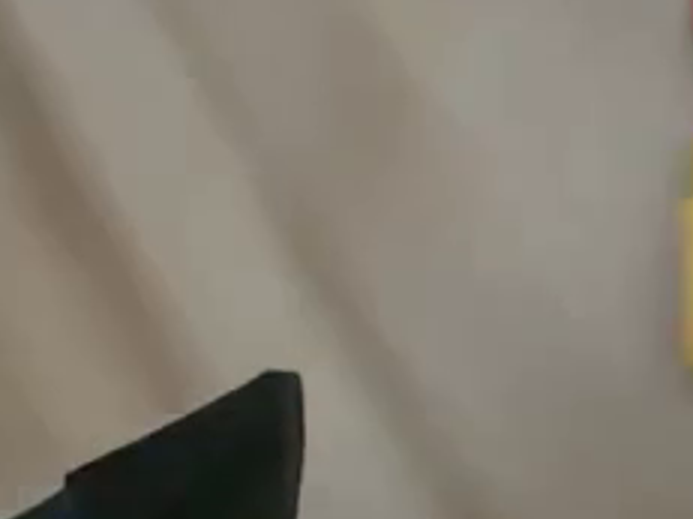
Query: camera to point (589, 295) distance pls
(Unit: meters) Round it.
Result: 0.24m.
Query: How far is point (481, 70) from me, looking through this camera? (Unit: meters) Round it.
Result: 0.26m.
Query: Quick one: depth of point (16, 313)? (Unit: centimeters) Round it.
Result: 30cm.
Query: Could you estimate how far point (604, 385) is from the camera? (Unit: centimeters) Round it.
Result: 24cm.
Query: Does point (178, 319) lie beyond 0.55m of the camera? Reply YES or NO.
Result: NO.
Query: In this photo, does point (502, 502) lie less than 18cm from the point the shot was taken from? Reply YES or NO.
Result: NO.
